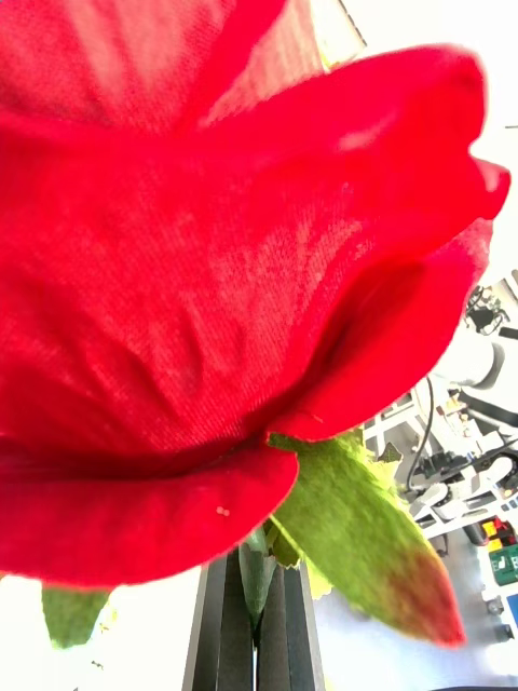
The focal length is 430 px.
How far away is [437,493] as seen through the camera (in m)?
2.164

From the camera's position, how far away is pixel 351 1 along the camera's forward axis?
3998 mm

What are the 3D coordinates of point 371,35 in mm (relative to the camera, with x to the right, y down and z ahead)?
(1127, -3050, 4100)

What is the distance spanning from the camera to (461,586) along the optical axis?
3.561 meters

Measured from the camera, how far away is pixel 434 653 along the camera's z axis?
2.591 meters

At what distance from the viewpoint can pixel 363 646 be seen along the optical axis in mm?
2050

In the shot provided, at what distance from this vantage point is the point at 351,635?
202.1cm

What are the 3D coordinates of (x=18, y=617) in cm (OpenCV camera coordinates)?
(-17.6, 20.1, 30.9)

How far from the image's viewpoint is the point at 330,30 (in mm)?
4067

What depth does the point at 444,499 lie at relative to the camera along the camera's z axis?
2177mm

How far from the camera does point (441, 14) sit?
154.68 inches
